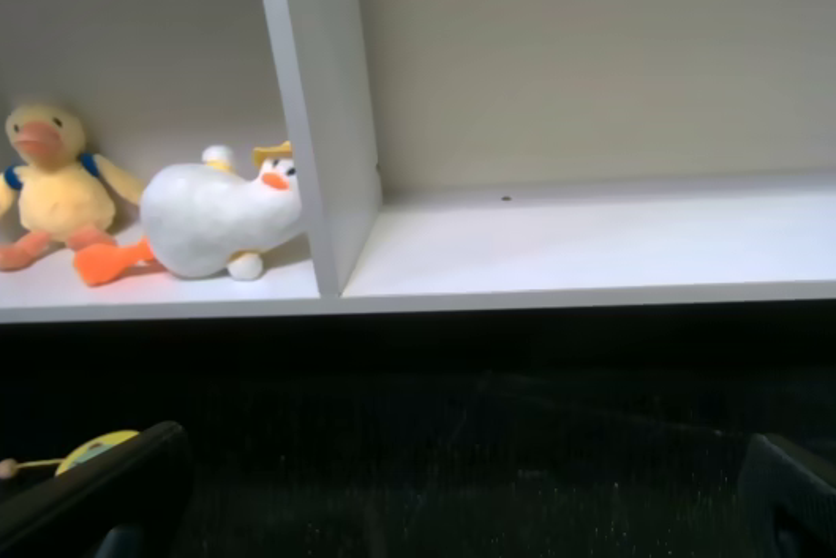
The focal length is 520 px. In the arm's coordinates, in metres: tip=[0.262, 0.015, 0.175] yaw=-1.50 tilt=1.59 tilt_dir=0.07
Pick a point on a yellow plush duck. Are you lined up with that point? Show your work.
Yellow plush duck: pixel (67, 204)
Where the gripper would land if lowered vertically: below the picture
Offset right in the picture ≈ -0.306 m
Offset up in the picture ≈ 0.310 m
Picture right, in the arm's axes = (cos(yaw), sin(yaw)) = (cos(-1.50), sin(-1.50)) = (0.071, -0.997)
Picture up, in the arm's axes = (-sin(yaw), cos(yaw)) = (0.997, 0.071)
Move = offset right * picture right + offset up * picture up = -0.306 * (0.071, -0.997) + 0.310 * (0.997, 0.071) = (0.287, 0.327) m
Goal = tip + move = (0.262, 0.015) + (0.287, 0.327) = (0.549, 0.342) m
Length of the move = sqrt(0.287^2 + 0.327^2) = 0.435 m
Lined up (within 0.02 m)? 0.435 >= 0.02, so no
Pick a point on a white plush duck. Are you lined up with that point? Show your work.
White plush duck: pixel (222, 217)
Where the gripper would land if lowered vertically: below the picture
Offset right in the picture ≈ -0.146 m
Offset up in the picture ≈ 0.234 m
Picture right, in the arm's axes = (cos(yaw), sin(yaw)) = (cos(-1.50), sin(-1.50)) = (0.071, -0.997)
Picture up, in the arm's axes = (-sin(yaw), cos(yaw)) = (0.997, 0.071)
Move = offset right * picture right + offset up * picture up = -0.146 * (0.071, -0.997) + 0.234 * (0.997, 0.071) = (0.223, 0.162) m
Goal = tip + move = (0.262, 0.015) + (0.223, 0.162) = (0.485, 0.177) m
Length of the move = sqrt(0.223^2 + 0.162^2) = 0.276 m
Lined up (within 0.02 m)? 0.276 >= 0.02, so no
